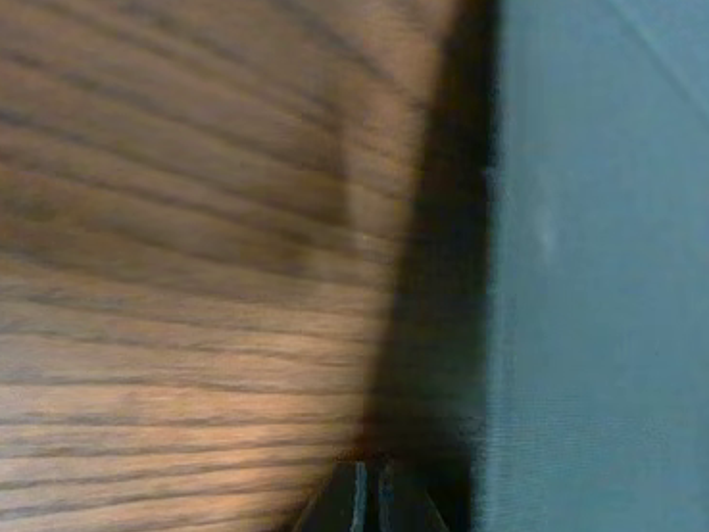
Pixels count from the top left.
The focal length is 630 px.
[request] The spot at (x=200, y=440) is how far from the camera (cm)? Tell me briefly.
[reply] It's roughly 12.1 centimeters from the lens.
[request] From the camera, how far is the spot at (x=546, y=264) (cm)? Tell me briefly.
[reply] About 15.4 centimeters.
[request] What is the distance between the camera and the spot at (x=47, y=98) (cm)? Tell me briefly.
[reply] 8.1 centimeters, roughly.
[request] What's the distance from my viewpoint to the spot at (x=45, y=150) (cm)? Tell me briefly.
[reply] I'd say 8.3 centimeters.
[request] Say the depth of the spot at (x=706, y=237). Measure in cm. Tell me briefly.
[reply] It's 21.1 centimeters away.
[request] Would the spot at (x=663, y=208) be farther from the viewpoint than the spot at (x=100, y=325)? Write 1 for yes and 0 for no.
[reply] 1
